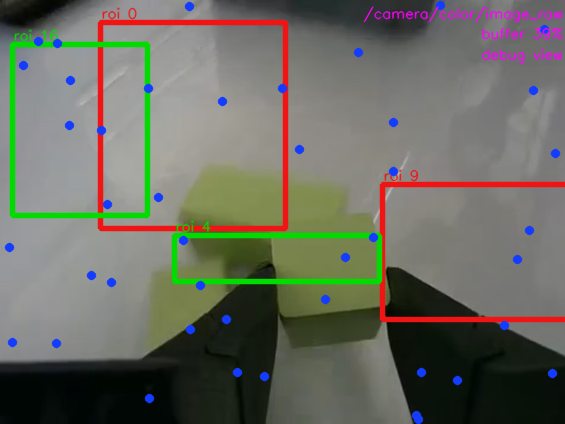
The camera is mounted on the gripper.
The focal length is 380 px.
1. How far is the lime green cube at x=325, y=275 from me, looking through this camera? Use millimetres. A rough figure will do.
101 millimetres
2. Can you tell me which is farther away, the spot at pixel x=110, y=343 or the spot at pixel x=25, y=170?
the spot at pixel x=25, y=170
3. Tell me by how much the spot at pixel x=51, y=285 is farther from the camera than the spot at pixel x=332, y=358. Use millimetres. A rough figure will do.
27 millimetres
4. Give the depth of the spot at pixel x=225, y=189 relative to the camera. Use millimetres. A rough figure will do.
152 millimetres
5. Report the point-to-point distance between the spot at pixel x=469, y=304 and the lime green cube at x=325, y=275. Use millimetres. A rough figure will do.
77 millimetres
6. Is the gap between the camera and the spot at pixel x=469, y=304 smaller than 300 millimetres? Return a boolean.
true
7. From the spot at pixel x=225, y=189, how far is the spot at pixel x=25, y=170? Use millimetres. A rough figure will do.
128 millimetres
